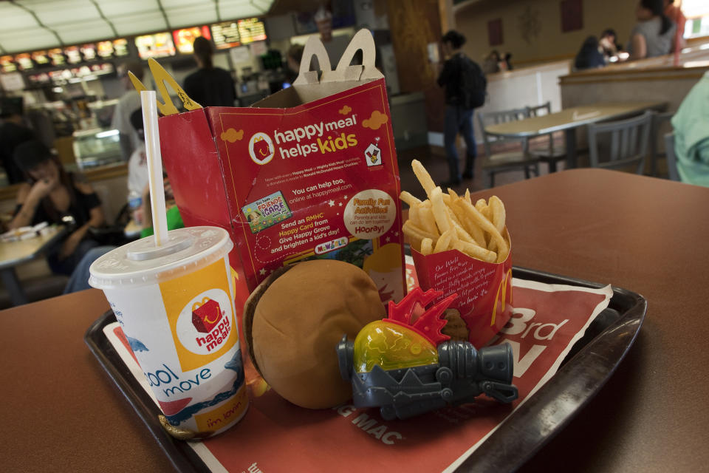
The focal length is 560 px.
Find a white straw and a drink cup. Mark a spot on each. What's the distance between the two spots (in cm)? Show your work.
White straw: at (155, 165), depth ≈ 31.3 cm
Drink cup: at (180, 324), depth ≈ 31.3 cm
Gap across the image ≈ 8.9 cm
Depth gap = 31.3 − 31.3 = 0.0 cm
Straight-line distance = √(gap across the image² + depth gap²) = √(8.9² + 0.0²) = 8.9 cm
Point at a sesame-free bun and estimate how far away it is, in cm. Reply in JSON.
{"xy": [309, 329], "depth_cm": 33.6}
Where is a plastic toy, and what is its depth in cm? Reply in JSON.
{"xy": [421, 361], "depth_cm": 30.7}
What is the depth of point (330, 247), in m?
0.391
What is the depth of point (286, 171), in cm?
37.1
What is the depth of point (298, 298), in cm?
34.4
